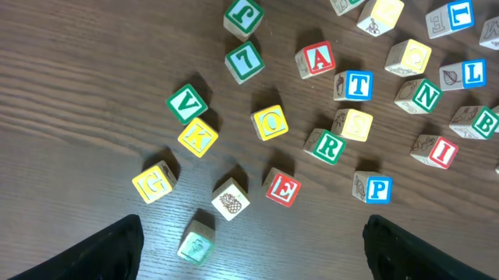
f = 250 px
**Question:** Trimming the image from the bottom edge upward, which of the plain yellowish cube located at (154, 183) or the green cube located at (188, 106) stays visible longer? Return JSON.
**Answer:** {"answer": "the green cube"}

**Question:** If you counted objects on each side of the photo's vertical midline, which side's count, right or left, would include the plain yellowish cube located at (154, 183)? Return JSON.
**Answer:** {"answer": "left"}

